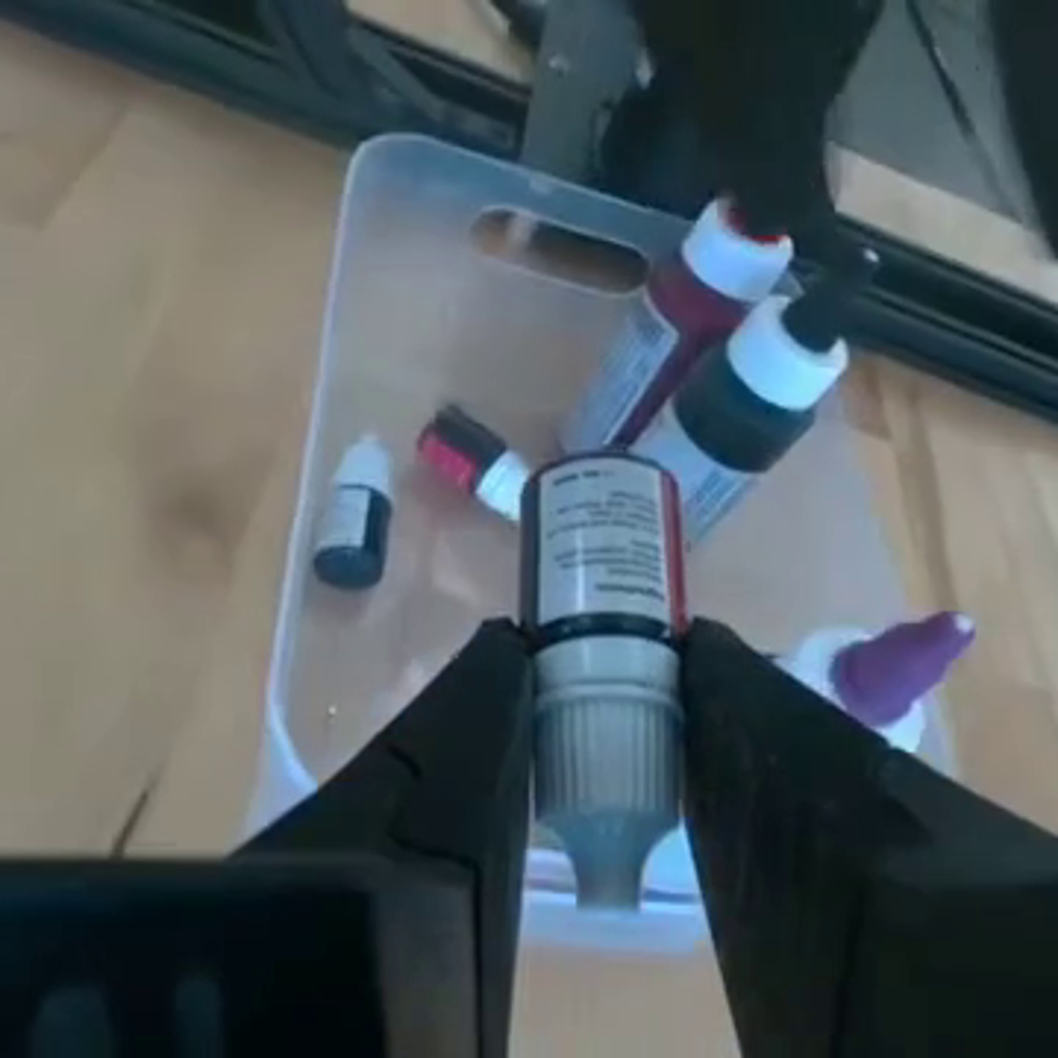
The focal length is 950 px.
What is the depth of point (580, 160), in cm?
39.3
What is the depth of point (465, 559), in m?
0.284
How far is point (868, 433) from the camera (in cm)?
39.5
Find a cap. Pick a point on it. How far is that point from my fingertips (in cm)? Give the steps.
Where the fingertips would meet: pixel (599, 690), depth ≈ 10.9 cm
Cap: pixel (736, 263), depth ≈ 25.5 cm
Forward = object depth - fingertip depth = 25.5 - 10.9 = 14.6 cm
Right of the fingertips ≈ 5.1 cm
Down from the fingertips ≈ -9.1 cm
Distance = sqrt(forward^2 + right^2 + down^2) = sqrt(14.6^2 + 5.1^2 + (-9.1)^2) = 17.9 cm
